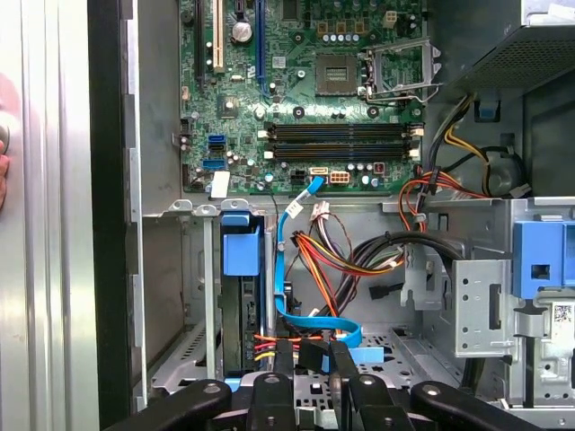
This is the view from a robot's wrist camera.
Let me know the depth of the surface at (342, 412). [cm]
Estimated at 11.1 cm.
Let me know the depth of the disk at (241, 314). [cm]
Estimated at 23.2 cm.
Let me know the depth of the surface at (392, 128). [cm]
Estimated at 35.7 cm.
Let me know the depth of the surface at (19, 359). [cm]
Estimated at 39.3 cm.
Let me know the depth of the surface at (68, 395). [cm]
Estimated at 39.6 cm.
Let me know the depth of the surface at (423, 334). [cm]
Estimated at 37.0 cm.
please estimate depth for the surface at (178, 15)
[cm]
36.4 cm from the camera.
If I'm looking through this camera, how far away is the surface at (34, 197), in cm?
Estimated at 38.8 cm.
